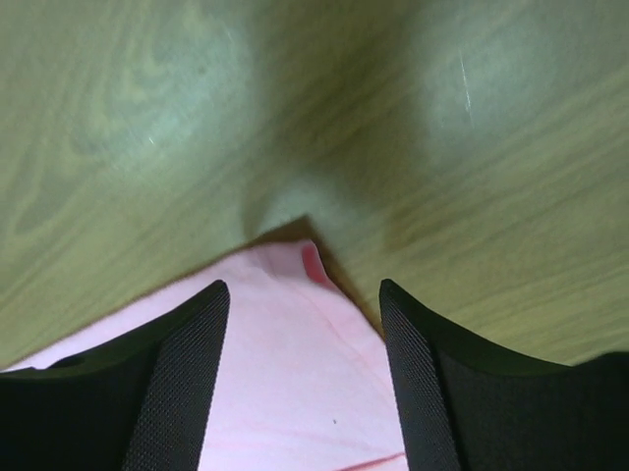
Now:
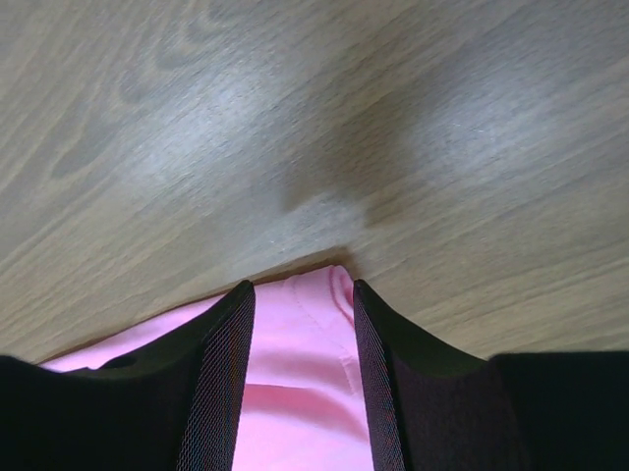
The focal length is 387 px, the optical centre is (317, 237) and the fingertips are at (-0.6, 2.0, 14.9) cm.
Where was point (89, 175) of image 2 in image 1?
[55, 229]
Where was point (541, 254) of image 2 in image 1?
[535, 269]
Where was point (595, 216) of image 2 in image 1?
[590, 229]
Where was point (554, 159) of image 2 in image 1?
[545, 179]
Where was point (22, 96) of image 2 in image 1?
out of view
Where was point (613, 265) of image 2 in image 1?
[611, 273]
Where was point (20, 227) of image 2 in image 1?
out of view
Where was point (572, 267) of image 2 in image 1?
[568, 278]
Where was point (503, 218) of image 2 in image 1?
[495, 239]
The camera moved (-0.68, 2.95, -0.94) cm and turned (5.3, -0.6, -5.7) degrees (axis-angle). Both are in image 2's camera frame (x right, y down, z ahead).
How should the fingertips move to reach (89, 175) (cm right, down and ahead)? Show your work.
Same point in image 1: (55, 229)
Lens distortion: small
Without the rotation = (55, 229) rotated by (-5.3, 0.6, 5.7) degrees = (61, 239)
Disparity in y = 239 − 175 = 64 px
Pixels from centre = 239 − 237 = 2 px
Depth = (focal length × move down − pixels from centre × move ahead) / disparity = (387 × 2.95 − 2 × (-0.94)) / 64 = (1141.65 − (-1.88)) / 64 = 1143.53 / 64 = 17.9 cm
Right of the camera = (x − centre x) × depth / focal length = (89 − 317) × 17.9 / 387 = -10.5 cm
Down from the camera = (y − centre y) × depth / focal length = (175 − 237) × 17.9 / 387 = -2.9 cm
Offset = (right, down, depth) − fingertips = (-10.5, -2.9, 17.9) − (-0.6, 2.0, 14.9) = (-9.9, -4.9, 3.0) cm
Between the fingers? no
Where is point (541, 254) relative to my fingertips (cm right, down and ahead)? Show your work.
Same point in image 1: (535, 269)
Lens distortion: small
Without the rotation = (535, 269) rotated by (-5.3, 0.6, 5.7) degrees = (537, 328)
Disparity in y = 328 − 254 = 74 px
Pixels from centre = 328 − 237 = 91 px
Depth = (focal length × move down − pixels from centre × move ahead) / disparity = (387 × 2.95 − 91 × (-0.94)) / 74 = (1141.65 − (-85.54)) / 74 = 1227.19 / 74 = 16.6 cm
Right of the camera = (x − centre x) × depth / focal length = (541 − 317) × 16.6 / 387 = 9.6 cm
Down from the camera = (y − centre y) × depth / focal length = (254 − 237) × 16.6 / 387 = 0.7 cm
Offset = (right, down, depth) − fingertips = (9.6, 0.7, 16.6) − (-0.6, 2.0, 14.9) = (10.2, -1.3, 1.7) cm
Between the fingers? no
